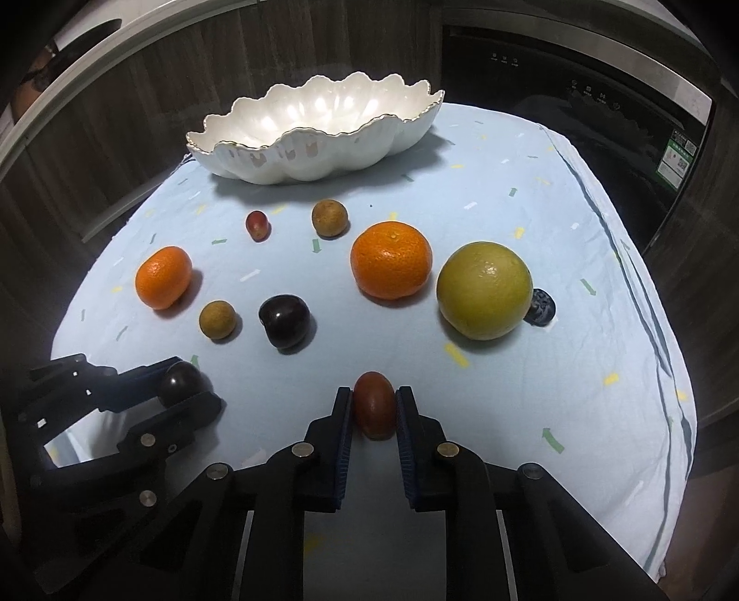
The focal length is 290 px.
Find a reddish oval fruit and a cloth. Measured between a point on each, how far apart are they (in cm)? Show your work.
Reddish oval fruit: pixel (373, 395), depth ≈ 11.5 cm
Cloth: pixel (589, 395), depth ≈ 11.6 cm
Offset in the image plane ≈ 11.6 cm
Depth offset = 11.6 − 11.5 = 0.1 cm
Distance = √(offset in the image plane² + depth offset²) = √(11.6² + 0.1²) = 11.6 cm
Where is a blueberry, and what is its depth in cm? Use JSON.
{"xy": [542, 309], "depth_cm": 13.8}
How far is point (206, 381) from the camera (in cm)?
13.7
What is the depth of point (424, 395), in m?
0.13
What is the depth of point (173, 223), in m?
0.23
